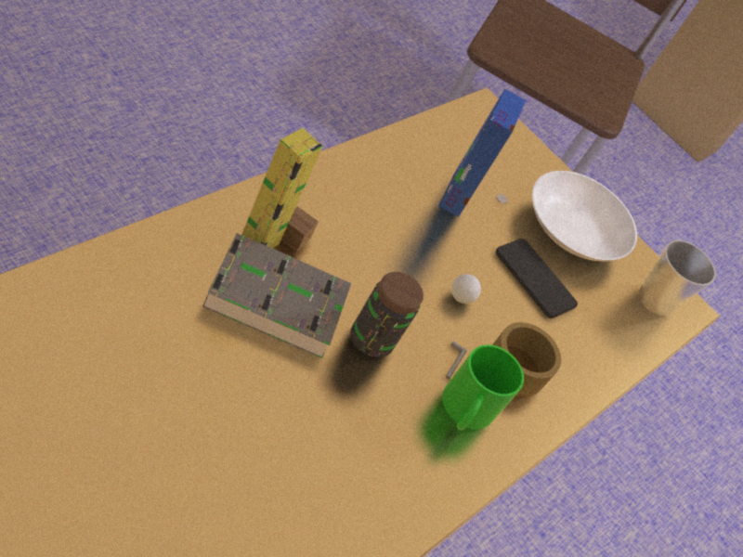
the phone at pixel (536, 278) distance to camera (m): 1.56
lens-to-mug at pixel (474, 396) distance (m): 1.30
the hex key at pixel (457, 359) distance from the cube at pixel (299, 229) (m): 0.28
